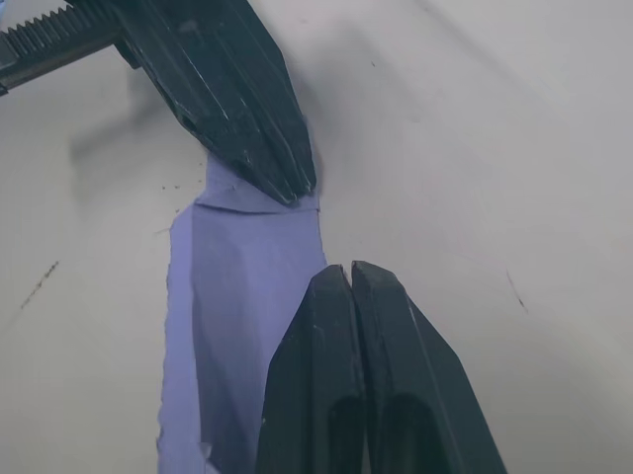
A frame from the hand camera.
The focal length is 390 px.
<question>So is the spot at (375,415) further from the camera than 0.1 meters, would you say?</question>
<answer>No</answer>
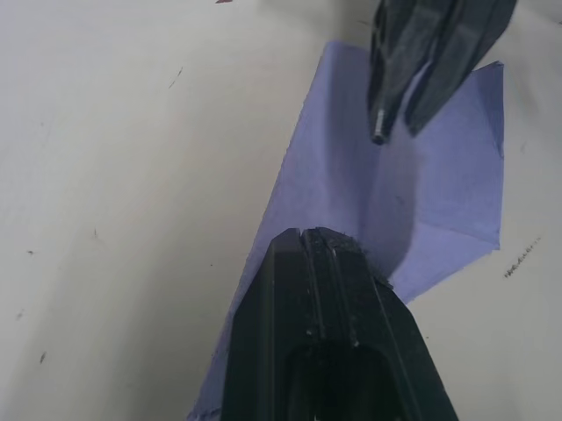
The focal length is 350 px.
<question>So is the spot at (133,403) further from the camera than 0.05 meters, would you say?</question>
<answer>Yes</answer>
